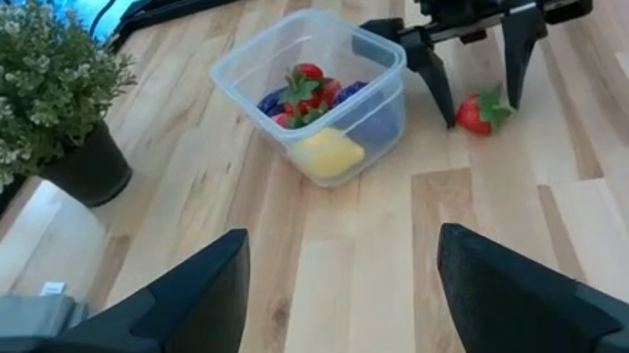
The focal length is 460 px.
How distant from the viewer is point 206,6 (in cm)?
77.8

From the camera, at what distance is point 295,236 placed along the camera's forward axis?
0.380m

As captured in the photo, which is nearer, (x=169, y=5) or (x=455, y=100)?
(x=455, y=100)

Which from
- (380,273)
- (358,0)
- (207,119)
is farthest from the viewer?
(358,0)

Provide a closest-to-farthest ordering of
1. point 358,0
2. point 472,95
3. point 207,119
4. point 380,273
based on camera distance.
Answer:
1. point 380,273
2. point 472,95
3. point 207,119
4. point 358,0

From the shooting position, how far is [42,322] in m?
0.372

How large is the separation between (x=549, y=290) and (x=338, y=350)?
0.821ft

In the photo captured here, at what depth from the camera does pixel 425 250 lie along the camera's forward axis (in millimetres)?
332

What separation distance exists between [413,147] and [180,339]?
359mm

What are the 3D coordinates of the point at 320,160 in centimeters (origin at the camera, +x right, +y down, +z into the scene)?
(0.5, -1.2, 36.5)

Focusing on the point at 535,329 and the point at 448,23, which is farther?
the point at 448,23

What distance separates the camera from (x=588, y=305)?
0.068 m

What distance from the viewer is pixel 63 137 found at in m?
0.407

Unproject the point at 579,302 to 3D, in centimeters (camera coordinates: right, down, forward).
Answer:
(3.9, 1.8, 6.9)

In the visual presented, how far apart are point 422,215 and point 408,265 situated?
4.4 cm

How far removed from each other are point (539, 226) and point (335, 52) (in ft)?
0.789

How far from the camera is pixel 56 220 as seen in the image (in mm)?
501

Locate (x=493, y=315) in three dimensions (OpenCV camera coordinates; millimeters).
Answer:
(31, 24, 83)

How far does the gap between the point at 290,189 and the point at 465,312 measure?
1.077 ft

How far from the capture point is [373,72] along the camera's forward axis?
41.3 centimetres

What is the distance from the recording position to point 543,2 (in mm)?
357

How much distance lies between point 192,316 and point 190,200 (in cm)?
39.8

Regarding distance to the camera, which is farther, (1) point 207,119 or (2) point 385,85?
(1) point 207,119
